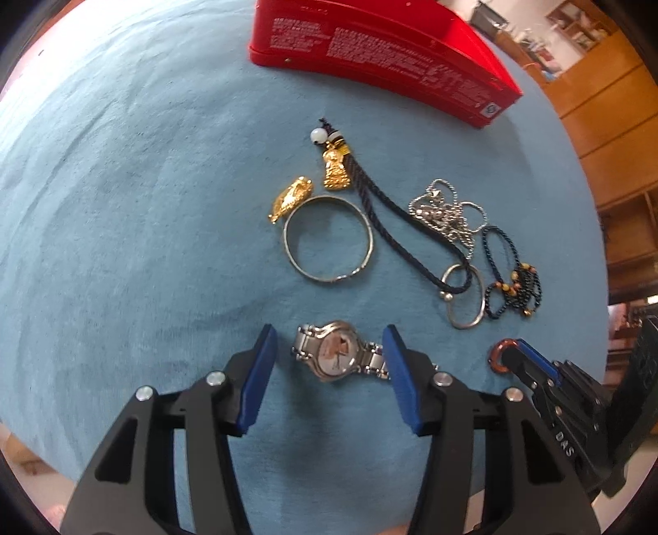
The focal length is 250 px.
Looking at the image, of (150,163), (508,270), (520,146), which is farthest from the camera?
(520,146)

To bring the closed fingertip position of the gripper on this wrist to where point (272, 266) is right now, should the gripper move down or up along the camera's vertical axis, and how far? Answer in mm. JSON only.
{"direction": "up", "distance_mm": 37}

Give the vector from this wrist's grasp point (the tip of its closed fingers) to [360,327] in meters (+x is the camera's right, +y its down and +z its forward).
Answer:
(0.015, -0.007, -0.007)

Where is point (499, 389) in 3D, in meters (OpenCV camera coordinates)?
(0.131, 0.091, 0.148)

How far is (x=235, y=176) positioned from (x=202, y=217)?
0.089ft

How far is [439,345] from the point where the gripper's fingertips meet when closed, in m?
0.07

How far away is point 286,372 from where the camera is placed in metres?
0.11

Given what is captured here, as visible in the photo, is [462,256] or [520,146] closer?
[462,256]

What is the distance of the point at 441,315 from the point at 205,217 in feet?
0.46

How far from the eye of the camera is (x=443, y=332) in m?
0.14

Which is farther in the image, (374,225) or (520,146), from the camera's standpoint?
(520,146)

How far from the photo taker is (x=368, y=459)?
0.370 ft

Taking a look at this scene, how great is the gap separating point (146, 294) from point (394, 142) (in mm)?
173

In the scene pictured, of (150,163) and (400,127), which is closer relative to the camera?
(150,163)

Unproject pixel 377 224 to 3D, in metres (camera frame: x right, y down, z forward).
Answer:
(0.026, -0.026, 0.135)

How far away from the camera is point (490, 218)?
16.8 centimetres

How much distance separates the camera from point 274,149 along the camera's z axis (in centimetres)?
12.7

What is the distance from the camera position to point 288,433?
0.345ft

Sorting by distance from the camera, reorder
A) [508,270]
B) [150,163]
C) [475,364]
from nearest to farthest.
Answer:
[150,163], [475,364], [508,270]

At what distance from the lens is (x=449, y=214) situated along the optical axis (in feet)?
0.49

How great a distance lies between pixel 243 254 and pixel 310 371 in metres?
0.06

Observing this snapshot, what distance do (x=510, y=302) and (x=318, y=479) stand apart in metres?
0.18

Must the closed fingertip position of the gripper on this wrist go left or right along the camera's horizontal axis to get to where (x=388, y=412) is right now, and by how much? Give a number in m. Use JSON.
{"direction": "right", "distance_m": 0.032}

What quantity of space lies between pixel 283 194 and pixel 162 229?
0.211 ft

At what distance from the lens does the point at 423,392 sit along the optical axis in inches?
2.85

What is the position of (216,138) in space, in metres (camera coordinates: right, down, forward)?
(-0.065, -0.075, 0.119)

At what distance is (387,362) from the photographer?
0.11 m
